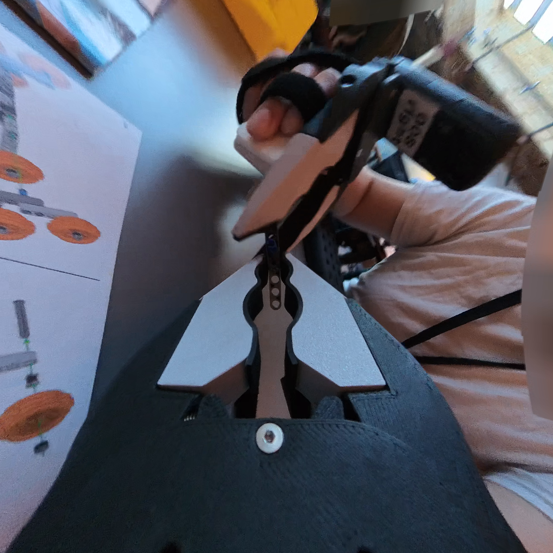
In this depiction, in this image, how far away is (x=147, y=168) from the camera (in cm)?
13.9

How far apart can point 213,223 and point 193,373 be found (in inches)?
5.15

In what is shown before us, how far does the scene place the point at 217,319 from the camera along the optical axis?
0.086 metres

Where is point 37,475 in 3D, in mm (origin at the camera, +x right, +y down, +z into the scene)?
(-70, 59, 68)

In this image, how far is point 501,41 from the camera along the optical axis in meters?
4.295

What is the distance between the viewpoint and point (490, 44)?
4401 mm

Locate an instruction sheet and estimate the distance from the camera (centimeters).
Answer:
[60, 185], 9.8 centimeters

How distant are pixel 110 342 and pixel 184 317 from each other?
0.039 m

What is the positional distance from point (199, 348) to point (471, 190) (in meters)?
0.456

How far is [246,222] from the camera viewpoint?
11.9 centimetres

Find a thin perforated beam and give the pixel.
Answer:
[274,291]

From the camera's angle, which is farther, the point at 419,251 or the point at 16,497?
the point at 419,251

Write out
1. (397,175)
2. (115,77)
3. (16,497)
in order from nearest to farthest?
(16,497) < (115,77) < (397,175)

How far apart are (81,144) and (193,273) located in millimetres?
82

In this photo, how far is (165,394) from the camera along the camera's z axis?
0.206ft

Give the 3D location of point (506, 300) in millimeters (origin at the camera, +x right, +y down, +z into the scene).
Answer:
(287, 30, 289)

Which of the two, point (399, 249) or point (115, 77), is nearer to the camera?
point (115, 77)

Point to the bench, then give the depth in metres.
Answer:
(167, 98), 0.170 metres

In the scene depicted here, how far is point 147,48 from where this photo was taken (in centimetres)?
16.8

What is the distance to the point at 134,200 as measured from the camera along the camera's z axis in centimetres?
12.5
